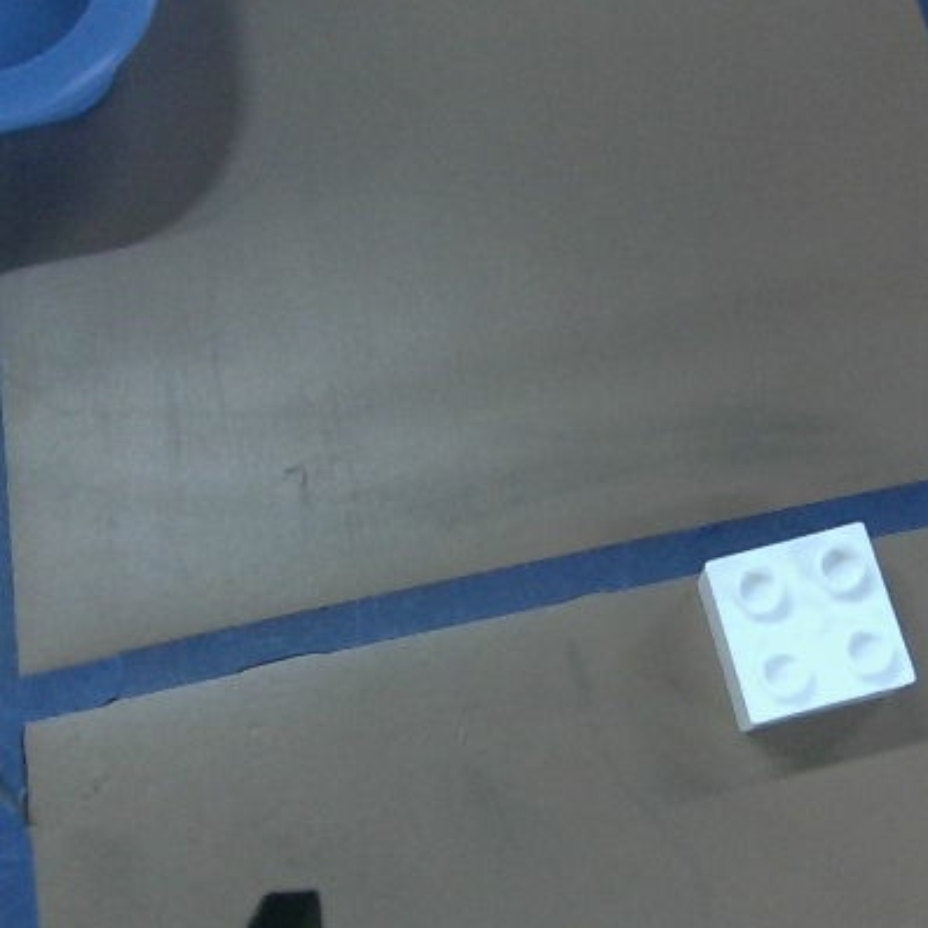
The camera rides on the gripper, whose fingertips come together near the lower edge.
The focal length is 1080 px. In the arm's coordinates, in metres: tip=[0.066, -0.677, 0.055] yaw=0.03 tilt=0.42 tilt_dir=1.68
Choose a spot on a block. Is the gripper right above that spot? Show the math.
Block: at (804, 626)
Going straight down, the gripper lands at: (642, 911)
Error right in the image: about 0.032 m
Error up in the image: about 0.050 m
Image right, in the arm's axes = (cos(yaw), sin(yaw)) = (cos(0.03), sin(0.03)) = (1.000, 0.030)
Image up, in the arm's axes = (-sin(yaw), cos(yaw)) = (-0.030, 1.000)
Move = error right * image right + error up * image up = 0.032 * (1.000, 0.030) + 0.050 * (-0.030, 1.000) = (0.030, 0.051) m
Goal = tip + move = (0.066, -0.677) + (0.030, 0.051) = (0.096, -0.626) m
Length of the move = sqrt(0.030^2 + 0.051^2) = 0.059 m
Lined up (within 0.02 m)? 0.059 >= 0.02, so no
